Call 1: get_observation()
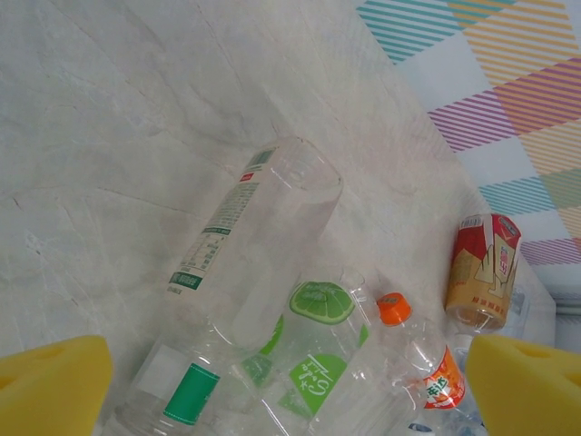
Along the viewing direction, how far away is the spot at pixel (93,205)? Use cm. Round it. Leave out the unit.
20
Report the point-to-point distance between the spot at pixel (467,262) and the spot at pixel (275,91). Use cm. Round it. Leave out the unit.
32
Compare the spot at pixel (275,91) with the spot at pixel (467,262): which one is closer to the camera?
spot at pixel (275,91)
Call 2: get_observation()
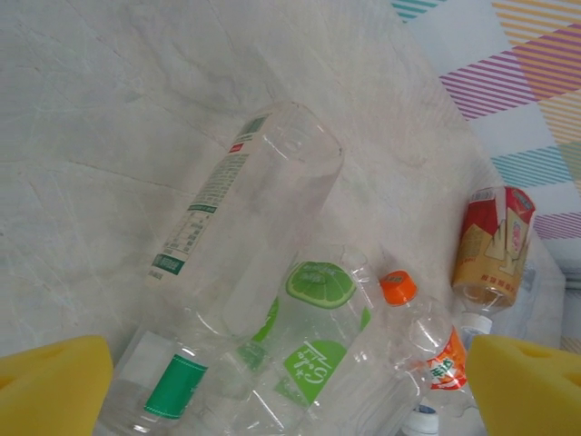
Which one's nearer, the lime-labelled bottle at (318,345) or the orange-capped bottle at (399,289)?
lime-labelled bottle
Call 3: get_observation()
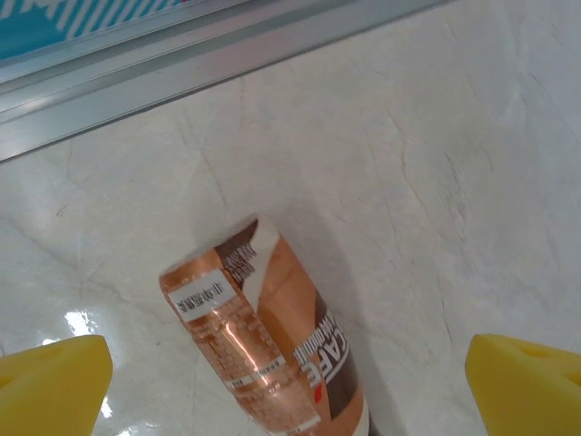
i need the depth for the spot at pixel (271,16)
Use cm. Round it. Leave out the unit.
24
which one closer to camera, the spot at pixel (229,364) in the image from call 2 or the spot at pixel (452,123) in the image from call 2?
spot at pixel (229,364) in the image from call 2
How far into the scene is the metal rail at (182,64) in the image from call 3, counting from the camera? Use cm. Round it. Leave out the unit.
23
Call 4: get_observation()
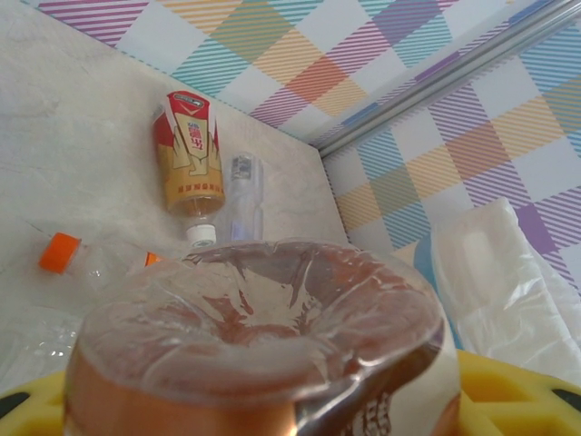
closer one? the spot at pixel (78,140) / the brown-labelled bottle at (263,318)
brown-labelled bottle at (263,318)
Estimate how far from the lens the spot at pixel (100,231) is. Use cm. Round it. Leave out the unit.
33
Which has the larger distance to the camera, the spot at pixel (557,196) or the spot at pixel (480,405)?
spot at pixel (557,196)
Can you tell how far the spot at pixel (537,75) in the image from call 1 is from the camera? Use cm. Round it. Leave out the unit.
41
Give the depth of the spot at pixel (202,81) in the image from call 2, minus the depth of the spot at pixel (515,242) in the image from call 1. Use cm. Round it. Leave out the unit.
-22
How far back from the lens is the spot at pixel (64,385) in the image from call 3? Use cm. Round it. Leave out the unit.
7
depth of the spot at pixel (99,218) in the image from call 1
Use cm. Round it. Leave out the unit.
21
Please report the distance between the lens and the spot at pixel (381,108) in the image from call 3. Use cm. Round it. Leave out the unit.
22
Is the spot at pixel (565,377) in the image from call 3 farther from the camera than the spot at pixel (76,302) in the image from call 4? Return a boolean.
False
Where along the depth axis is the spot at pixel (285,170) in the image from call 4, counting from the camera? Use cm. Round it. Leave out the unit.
68
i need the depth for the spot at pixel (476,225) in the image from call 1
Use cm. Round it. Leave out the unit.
47
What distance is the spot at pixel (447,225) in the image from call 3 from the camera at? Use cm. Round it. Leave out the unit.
21
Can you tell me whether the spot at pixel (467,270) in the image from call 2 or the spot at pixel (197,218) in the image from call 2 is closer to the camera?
spot at pixel (197,218) in the image from call 2
